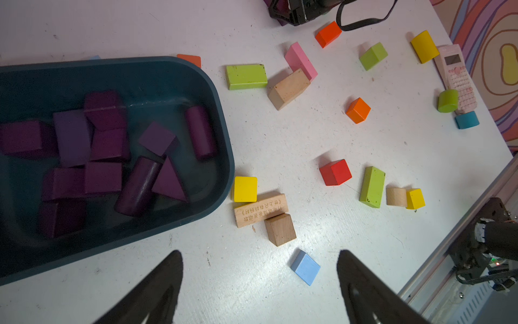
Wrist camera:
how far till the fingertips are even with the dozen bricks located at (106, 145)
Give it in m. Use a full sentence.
Only counting the approach direction, the dozen bricks located at (106, 145) is forward of the fingertip plane by 0.123 metres.
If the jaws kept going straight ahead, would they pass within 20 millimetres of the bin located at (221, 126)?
Nope
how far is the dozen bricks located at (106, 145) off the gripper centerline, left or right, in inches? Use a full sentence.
Laterally, the dozen bricks located at (106, 145) lies away from the gripper tips by 6.7 inches left.
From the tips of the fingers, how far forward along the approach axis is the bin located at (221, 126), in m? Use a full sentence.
Looking down the gripper's axis, the fingertips are behind the bin located at (221, 126) by 0.128 metres.
